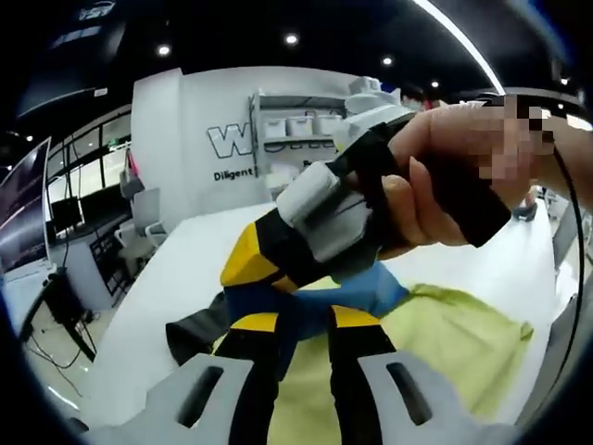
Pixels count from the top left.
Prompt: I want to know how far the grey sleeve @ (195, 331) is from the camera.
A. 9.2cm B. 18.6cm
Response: B

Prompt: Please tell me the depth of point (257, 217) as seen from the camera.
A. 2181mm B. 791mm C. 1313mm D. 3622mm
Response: B

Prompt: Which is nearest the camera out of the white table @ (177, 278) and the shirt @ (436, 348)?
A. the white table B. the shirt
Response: B

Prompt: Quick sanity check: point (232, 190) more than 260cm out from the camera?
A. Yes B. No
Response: B

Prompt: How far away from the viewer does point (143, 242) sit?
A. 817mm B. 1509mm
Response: B

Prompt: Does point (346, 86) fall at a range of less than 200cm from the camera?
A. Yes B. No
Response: B

